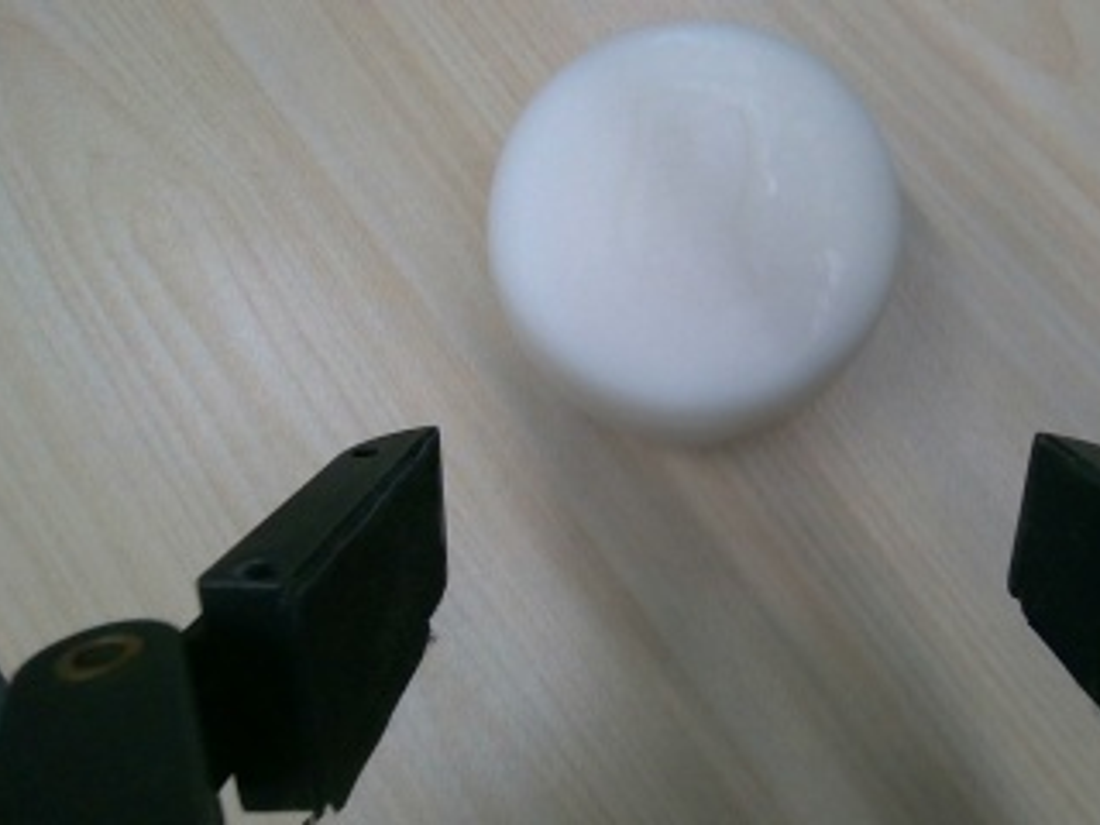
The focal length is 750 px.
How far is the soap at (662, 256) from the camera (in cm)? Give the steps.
Real span ≈ 6.1 cm
Edges: (548, 371), (837, 82)
Span in pixels = √((837 - 548)² + (371 - 82)²) = 409 px
Depth = focal length · real span / span in pixels = 750 · 6.1 / 409 = 11.2 cm
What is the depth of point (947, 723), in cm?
13.8
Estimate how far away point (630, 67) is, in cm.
11.0
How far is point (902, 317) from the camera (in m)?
0.14
